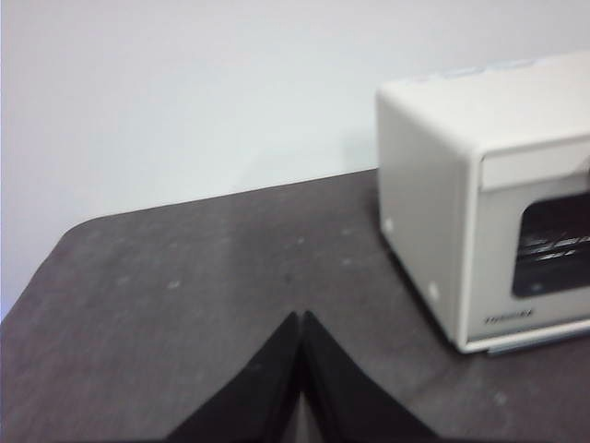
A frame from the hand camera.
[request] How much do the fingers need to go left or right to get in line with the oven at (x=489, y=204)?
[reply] 12.3 centimetres right
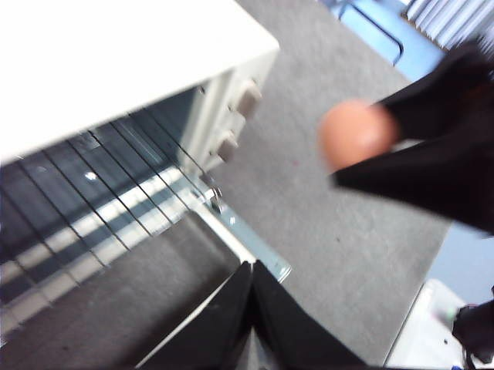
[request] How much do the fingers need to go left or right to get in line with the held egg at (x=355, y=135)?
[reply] 5.3 centimetres right
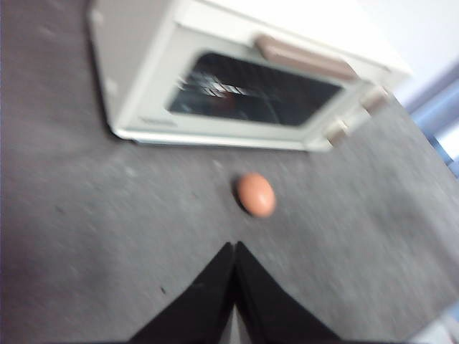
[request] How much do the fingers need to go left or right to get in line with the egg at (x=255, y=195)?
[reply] 2.5 centimetres right
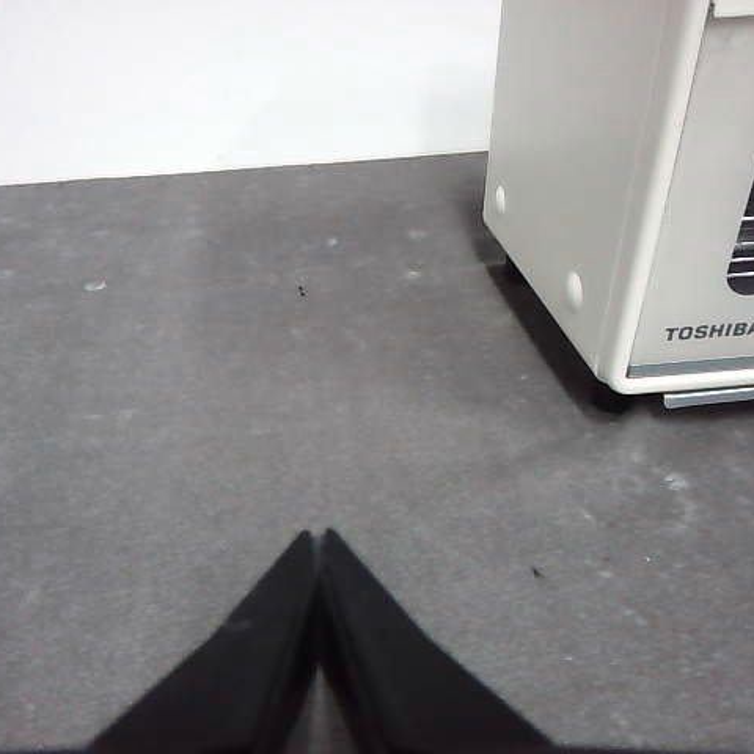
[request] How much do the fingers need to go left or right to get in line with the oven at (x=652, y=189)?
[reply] 12.2 centimetres right
